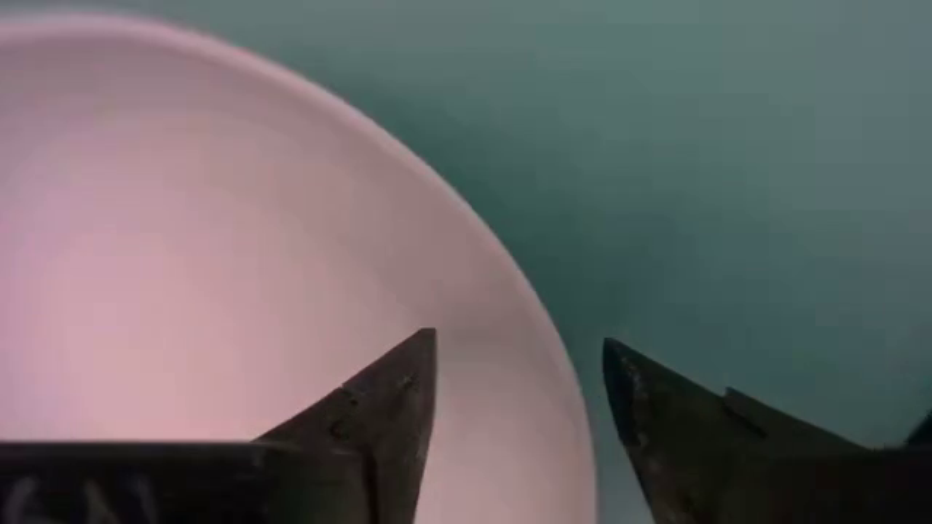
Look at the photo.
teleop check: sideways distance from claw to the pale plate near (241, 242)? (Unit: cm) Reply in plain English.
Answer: Centering the tool tip on the pale plate near (241, 242) calls for a sideways translation of 7.3 centimetres left.
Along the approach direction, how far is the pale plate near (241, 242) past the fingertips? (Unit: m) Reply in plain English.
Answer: Projected onto the approach axis, the distance from the fingertips to the pale plate near (241, 242) comes to 0.027 metres.
